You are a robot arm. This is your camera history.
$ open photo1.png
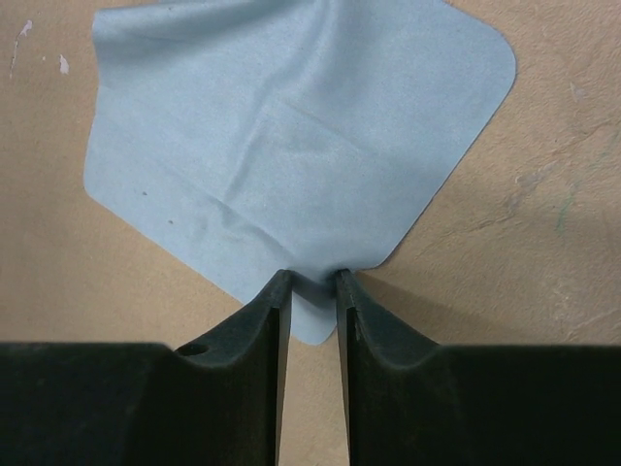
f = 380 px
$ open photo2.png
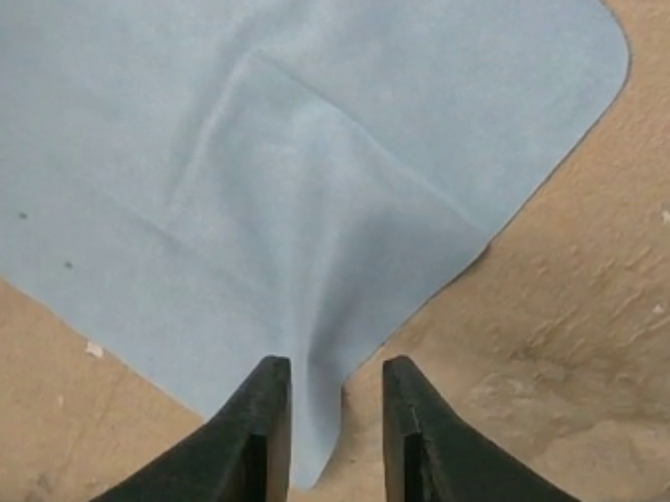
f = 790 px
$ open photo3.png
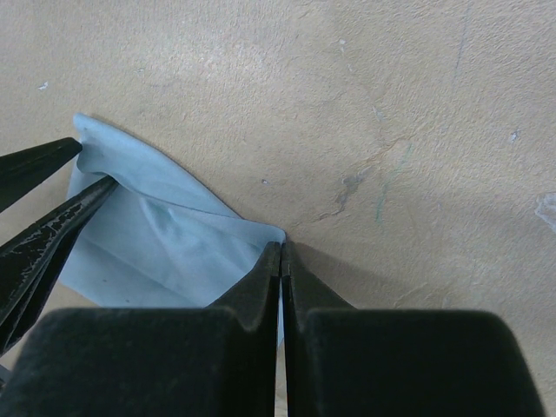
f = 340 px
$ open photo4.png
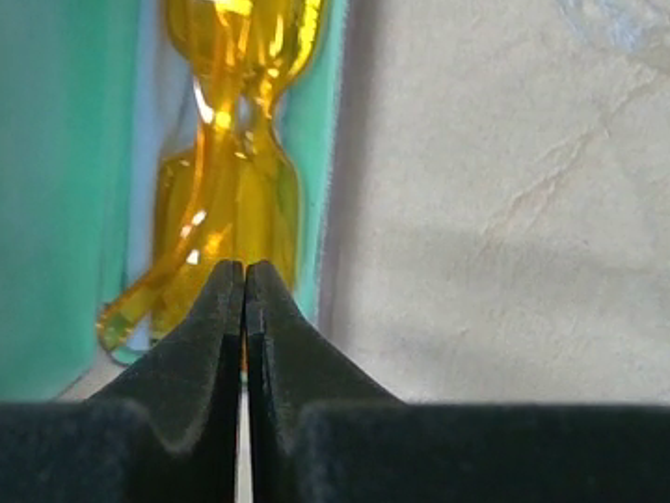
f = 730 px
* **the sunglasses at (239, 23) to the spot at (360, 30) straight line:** 3.6cm
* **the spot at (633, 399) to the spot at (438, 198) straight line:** 7.4cm
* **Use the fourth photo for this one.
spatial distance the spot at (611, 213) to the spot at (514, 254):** 2.6cm
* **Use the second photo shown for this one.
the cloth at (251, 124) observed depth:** 17.9cm
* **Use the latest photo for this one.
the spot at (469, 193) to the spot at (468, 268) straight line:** 2.1cm
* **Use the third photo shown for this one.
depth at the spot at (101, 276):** 18.9cm
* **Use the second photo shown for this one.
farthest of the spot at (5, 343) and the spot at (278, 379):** The spot at (5, 343)
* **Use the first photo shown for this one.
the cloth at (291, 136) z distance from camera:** 13.9cm
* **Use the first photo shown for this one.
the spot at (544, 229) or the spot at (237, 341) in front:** The spot at (237, 341)
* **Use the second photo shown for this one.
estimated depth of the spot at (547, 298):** 17.0cm
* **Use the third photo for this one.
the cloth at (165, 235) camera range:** 16.6cm
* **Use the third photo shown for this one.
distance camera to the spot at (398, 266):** 14.1cm
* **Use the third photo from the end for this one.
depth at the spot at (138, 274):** 19.8cm
